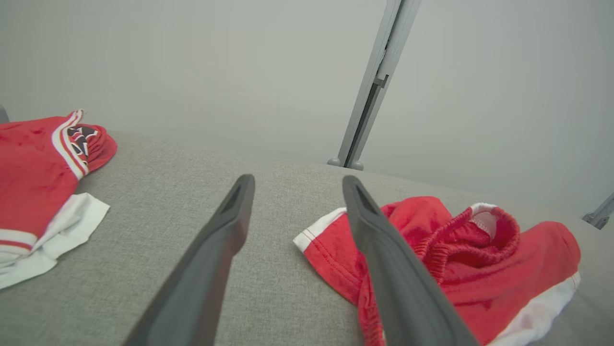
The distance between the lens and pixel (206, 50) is 55.3 cm.
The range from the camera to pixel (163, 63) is 56.2 cm.
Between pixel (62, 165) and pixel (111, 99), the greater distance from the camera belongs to pixel (111, 99).
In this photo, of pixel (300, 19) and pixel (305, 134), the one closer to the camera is pixel (300, 19).
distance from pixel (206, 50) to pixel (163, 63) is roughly 11.6 cm
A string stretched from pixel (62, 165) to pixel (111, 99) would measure 50.2 cm.
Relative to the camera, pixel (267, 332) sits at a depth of 15.9 cm.
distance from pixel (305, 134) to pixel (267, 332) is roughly 54.9 cm
